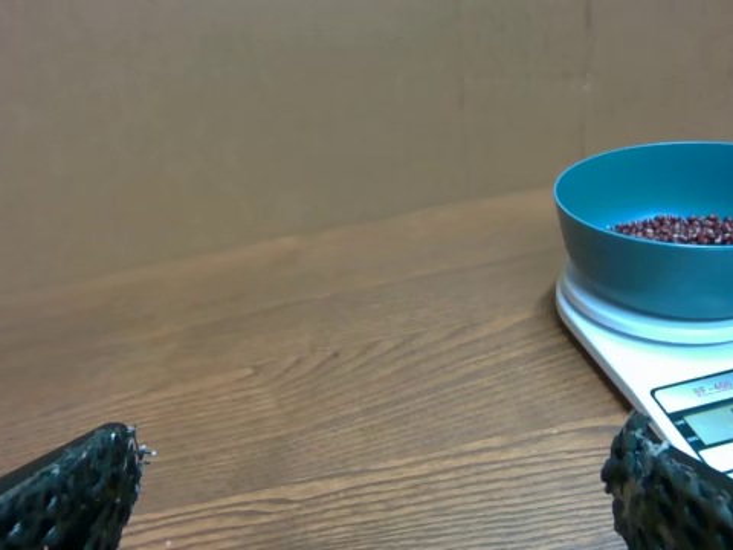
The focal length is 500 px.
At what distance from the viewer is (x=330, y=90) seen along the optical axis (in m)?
0.550

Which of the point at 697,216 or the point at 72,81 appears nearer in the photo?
the point at 697,216

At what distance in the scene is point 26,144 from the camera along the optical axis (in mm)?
551

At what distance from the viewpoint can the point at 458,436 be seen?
0.995ft

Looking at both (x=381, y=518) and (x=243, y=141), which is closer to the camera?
(x=381, y=518)

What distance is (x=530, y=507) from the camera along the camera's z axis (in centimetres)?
25.4

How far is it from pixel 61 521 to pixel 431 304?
372mm

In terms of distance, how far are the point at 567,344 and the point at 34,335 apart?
51.2 centimetres

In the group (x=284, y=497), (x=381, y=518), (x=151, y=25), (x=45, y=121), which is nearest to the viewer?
(x=381, y=518)

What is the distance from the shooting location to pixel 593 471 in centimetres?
26.5

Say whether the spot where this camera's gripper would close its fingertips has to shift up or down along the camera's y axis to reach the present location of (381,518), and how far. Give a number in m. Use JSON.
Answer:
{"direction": "down", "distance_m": 0.097}

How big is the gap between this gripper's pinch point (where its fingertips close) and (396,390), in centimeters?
26.0

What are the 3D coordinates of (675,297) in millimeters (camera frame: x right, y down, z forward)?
(180, 13, 280)

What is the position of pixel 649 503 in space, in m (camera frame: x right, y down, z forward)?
(0.049, 0.039, 0.083)

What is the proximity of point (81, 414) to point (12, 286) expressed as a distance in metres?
0.338

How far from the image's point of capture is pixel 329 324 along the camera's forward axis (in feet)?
1.432

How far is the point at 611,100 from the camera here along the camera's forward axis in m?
0.578

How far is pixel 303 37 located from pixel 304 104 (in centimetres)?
6.8

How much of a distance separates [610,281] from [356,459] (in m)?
0.191

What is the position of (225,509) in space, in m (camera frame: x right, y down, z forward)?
(-0.082, 0.136, 0.289)

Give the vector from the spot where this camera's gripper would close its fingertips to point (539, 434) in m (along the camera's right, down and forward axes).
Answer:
(0.102, 0.062, 0.198)

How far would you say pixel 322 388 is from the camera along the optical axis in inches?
14.33

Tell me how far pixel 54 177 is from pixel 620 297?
0.591 m

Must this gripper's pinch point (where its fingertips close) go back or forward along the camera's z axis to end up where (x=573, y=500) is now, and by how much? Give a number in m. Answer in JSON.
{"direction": "forward", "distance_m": 0.158}

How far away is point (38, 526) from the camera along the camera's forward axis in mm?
71

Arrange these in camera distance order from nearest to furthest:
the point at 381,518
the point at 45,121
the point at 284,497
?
1. the point at 381,518
2. the point at 284,497
3. the point at 45,121
